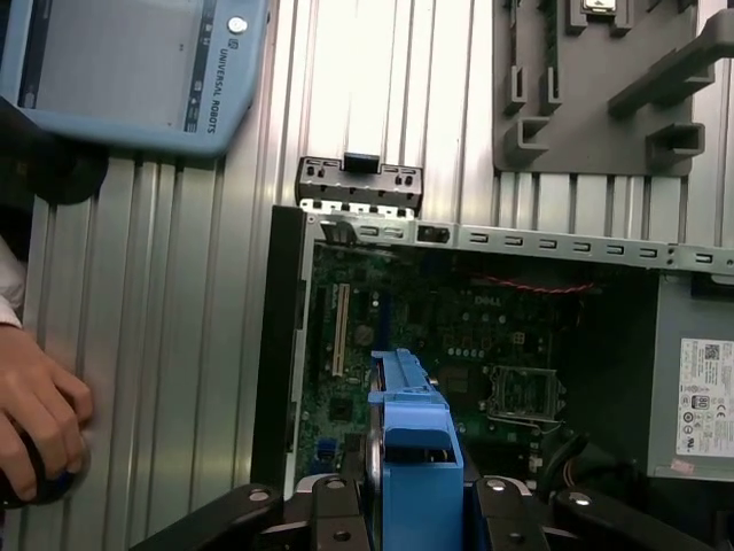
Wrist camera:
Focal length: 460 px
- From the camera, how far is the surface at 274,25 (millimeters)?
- Estimated at 453 mm.
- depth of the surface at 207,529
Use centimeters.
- The surface at 207,529 sits about 9.1 cm away.
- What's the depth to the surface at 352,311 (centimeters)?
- 42.8 cm from the camera.
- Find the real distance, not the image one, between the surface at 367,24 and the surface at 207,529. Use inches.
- My estimate is 18.9 in.
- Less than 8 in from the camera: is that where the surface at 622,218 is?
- no
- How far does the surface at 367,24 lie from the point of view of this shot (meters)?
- I'd say 0.457 m.
